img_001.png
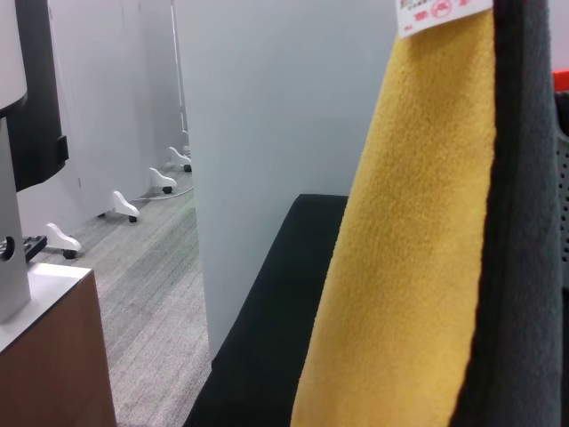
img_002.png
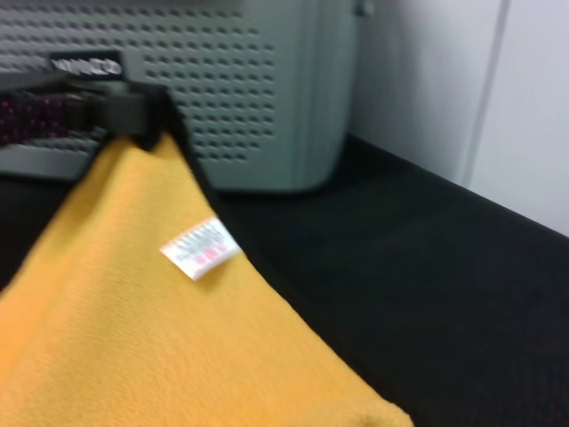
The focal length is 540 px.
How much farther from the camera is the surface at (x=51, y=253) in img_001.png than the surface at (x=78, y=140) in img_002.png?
1.7m
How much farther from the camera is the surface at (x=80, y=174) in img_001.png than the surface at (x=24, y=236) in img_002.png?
1.8m
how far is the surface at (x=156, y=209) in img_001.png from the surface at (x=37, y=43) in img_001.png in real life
~1.6m
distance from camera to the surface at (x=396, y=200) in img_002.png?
~0.4m
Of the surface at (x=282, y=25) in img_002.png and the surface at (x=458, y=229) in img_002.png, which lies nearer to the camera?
the surface at (x=282, y=25) in img_002.png
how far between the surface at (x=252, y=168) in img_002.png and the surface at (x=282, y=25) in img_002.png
~0.1m
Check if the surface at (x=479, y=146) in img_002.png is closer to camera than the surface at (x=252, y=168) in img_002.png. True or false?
false
